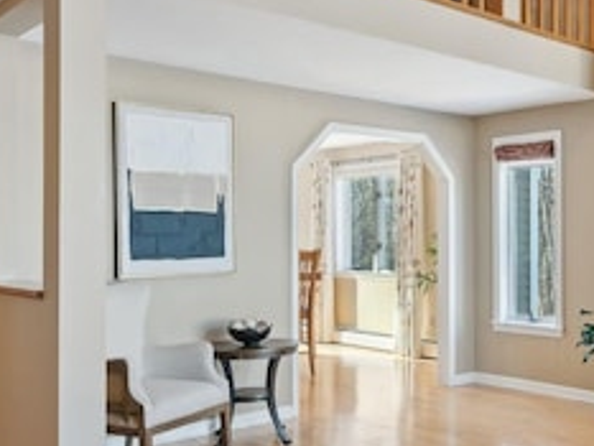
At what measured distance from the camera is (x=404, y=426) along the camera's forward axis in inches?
189

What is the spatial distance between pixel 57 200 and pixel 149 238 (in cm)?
167

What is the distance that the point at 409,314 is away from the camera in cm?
754

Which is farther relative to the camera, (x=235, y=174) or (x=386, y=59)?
(x=235, y=174)

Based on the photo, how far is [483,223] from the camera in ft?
20.3

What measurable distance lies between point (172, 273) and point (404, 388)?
90.7 inches

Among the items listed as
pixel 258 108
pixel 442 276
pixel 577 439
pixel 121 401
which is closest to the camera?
pixel 121 401

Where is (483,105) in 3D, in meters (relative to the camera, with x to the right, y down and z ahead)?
(1.46, -0.90, 5.67)

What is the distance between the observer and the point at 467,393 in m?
5.76

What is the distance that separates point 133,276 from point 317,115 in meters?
1.71

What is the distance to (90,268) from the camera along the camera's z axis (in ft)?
10.0

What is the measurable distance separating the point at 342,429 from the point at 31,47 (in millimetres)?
2814

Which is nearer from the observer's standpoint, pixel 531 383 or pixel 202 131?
pixel 202 131

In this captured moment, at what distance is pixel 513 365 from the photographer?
5893 mm

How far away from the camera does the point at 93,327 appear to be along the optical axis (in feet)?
10.0

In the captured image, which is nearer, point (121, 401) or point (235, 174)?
point (121, 401)

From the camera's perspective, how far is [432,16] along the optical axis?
4.02 m

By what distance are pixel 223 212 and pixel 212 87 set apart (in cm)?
79

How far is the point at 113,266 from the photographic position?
182 inches

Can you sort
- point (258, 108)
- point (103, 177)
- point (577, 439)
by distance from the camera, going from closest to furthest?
point (103, 177)
point (577, 439)
point (258, 108)

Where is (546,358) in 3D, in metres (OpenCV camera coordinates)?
(1.96, 1.06, 5.63)

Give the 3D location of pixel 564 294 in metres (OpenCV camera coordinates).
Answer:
(2.07, 0.55, 5.51)

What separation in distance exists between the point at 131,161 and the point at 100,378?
1816 millimetres
